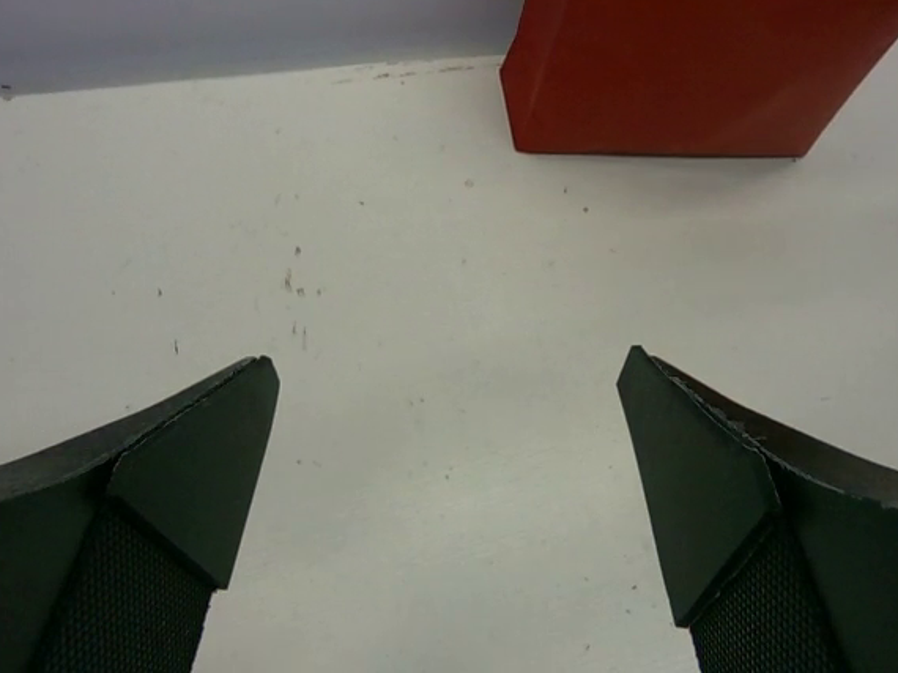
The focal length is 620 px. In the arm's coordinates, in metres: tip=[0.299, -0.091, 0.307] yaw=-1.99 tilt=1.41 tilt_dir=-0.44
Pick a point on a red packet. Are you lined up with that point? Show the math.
Red packet: at (679, 35)
Going straight down, the gripper lands at: (400, 579)
Gap right in the image ≈ 0.183 m
Gap up in the image ≈ 0.359 m
Image right, in the arm's axes = (cos(yaw), sin(yaw)) = (cos(-1.99), sin(-1.99)) = (-0.407, -0.913)
Image up, in the arm's axes = (-sin(yaw), cos(yaw)) = (0.913, -0.407)
Move = gap right × image right + gap up × image up = 0.183 × (-0.407, -0.913) + 0.359 × (0.913, -0.407) = (0.253, -0.313) m
Goal = tip + move = (0.299, -0.091) + (0.253, -0.313) = (0.552, -0.404) m
Distance to move = √(0.253² + (-0.313)²) = 0.402 m
Lined up (within 0.02 m)? 0.402 ≥ 0.02, so no
